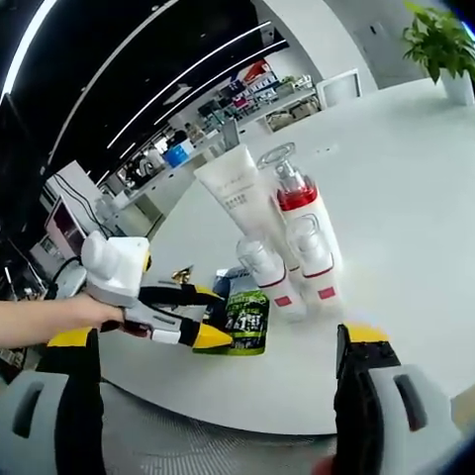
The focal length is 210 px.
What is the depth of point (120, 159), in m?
4.888
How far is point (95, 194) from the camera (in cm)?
373.9
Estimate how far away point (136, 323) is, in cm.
20.9
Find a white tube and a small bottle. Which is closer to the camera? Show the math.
White tube: at (231, 177), depth: about 19.1 cm
Small bottle: at (259, 257), depth: about 16.7 cm
Compare the depths: 16.7 < 19.1
Answer: small bottle
